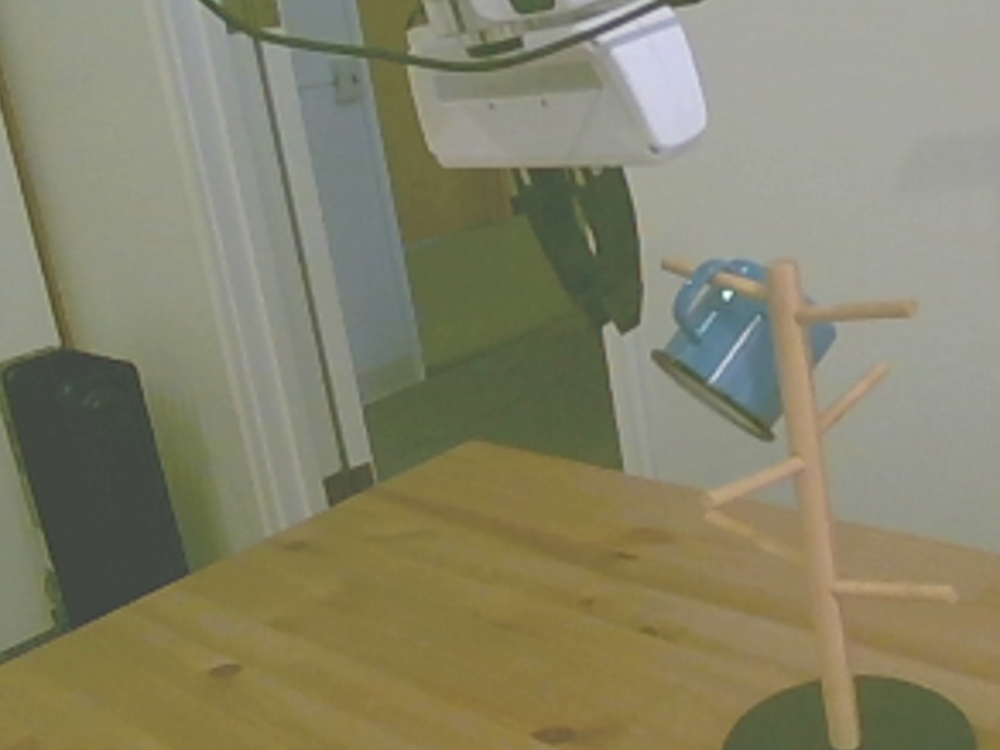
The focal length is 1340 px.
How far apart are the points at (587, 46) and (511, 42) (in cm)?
5.2
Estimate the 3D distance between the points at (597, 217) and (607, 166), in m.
0.03
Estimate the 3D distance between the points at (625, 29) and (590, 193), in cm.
10.4
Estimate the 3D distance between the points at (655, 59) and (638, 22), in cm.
1.9
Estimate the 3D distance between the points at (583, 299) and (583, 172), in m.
0.08
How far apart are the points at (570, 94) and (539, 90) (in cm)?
2.4
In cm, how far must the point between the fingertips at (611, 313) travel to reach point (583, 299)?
1.7
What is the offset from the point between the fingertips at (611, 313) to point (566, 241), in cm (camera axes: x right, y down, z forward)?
-2.3, -3.9, -1.4
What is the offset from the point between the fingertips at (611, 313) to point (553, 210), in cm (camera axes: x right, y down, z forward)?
-3.0, -5.6, -2.0
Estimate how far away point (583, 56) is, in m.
0.64
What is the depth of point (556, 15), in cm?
62.9
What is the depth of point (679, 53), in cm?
63.4
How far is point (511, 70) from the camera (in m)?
0.69
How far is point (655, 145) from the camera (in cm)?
63.0
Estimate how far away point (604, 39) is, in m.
0.61
